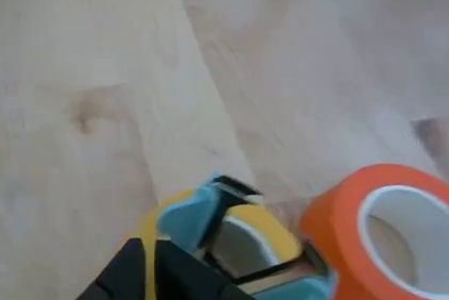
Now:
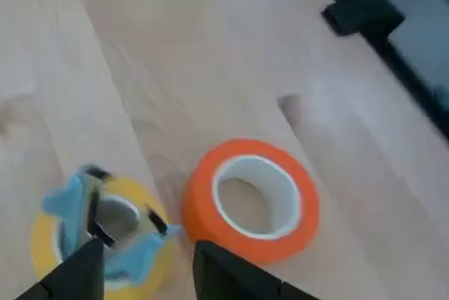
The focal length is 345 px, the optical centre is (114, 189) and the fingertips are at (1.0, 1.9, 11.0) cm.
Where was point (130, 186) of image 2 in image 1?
[255, 209]
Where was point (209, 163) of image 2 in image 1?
[352, 189]
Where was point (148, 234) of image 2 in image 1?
[303, 278]
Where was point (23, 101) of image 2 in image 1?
[109, 96]
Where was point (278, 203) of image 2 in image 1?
[434, 255]
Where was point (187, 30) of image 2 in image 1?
[299, 35]
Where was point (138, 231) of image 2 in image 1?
[278, 270]
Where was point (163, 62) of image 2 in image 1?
[272, 68]
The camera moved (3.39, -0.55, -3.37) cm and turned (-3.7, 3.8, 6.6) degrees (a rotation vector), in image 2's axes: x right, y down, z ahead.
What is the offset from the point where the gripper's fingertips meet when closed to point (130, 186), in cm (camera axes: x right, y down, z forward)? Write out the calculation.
Same point in image 1: (255, 209)
Lens distortion: small
Without the rotation = (255, 209) rotated by (3.7, -3.8, -6.6) degrees = (229, 172)
Shift in x = 229 - 130 = 99 px
Pixels from centre = 229 - 114 = 115 px
Depth = (focal length * move right - pixels from centre * move ahead) / shift = (345 * 3.39 - 115 * (-3.37)) / 99 = (1169.55 - (-387.55)) / 99 = 1557.1 / 99 = 15.7 cm
Right of the camera = (x - centre x) * depth / focal length = (130 - 114) * 15.7 / 345 = 0.7 cm
Down from the camera = (y - centre y) * depth / focal length = (186 - 189) * 15.7 / 345 = -0.1 cm
From the fingertips = (right, down, depth) - fingertips = (0.7, -0.1, 15.7) - (1.0, 1.9, 11.0) = (-0.3, -2.0, 4.7) cm
Between the fingers? no
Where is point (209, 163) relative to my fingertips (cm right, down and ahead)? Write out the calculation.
Same point in image 1: (352, 189)
Lens distortion: small
Without the rotation = (352, 189) rotated by (3.7, -3.8, -6.6) degrees = (318, 142)
Shift in x = 318 - 209 = 109 px
Pixels from centre = 318 - 114 = 204 px
Depth = (focal length * move right - pixels from centre * move ahead) / shift = (345 * 3.39 - 204 * (-3.37)) / 109 = (1169.55 - (-687.48)) / 109 = 1857.03 / 109 = 17.0 cm
Right of the camera = (x - centre x) * depth / focal length = (209 - 114) * 17.0 / 345 = 4.7 cm
Down from the camera = (y - centre y) * depth / focal length = (163 - 189) * 17.0 / 345 = -1.3 cm
From the fingertips = (right, down, depth) - fingertips = (4.7, -1.3, 17.0) - (1.0, 1.9, 11.0) = (3.7, -3.2, 6.0) cm
Between the fingers? no
